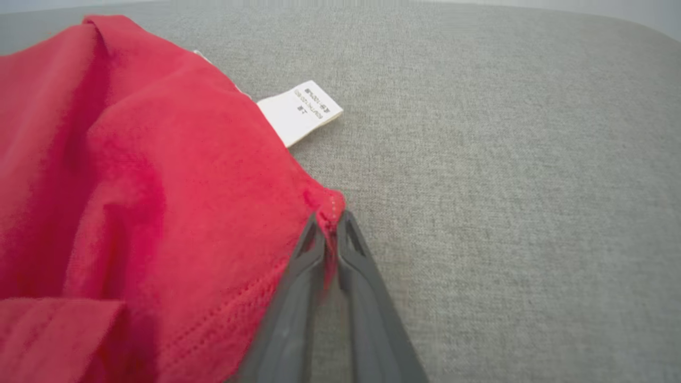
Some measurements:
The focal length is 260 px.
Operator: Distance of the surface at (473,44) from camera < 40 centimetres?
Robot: yes
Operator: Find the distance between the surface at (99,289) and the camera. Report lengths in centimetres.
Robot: 8.9
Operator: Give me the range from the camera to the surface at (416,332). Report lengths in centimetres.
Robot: 8.9
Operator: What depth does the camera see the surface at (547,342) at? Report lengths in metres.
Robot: 0.086
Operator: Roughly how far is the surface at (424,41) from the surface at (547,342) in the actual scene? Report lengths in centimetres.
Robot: 19.2
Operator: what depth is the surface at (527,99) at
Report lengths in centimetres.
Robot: 14.8
